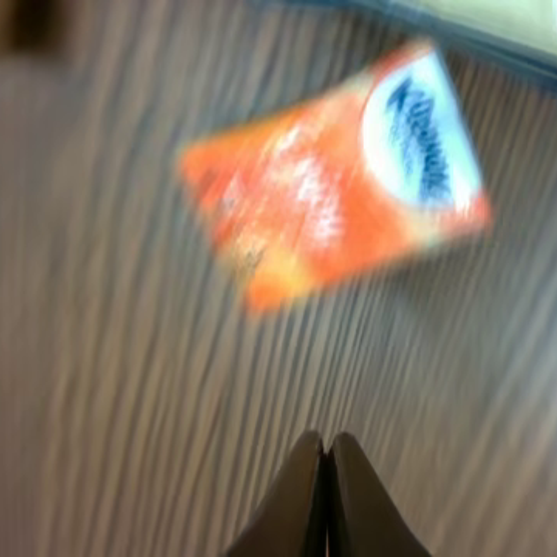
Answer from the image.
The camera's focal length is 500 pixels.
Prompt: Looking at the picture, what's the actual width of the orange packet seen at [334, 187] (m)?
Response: roughly 0.056 m

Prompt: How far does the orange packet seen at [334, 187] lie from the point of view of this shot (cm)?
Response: roughly 15.6 cm

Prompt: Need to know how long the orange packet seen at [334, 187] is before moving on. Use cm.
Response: roughly 8.7 cm

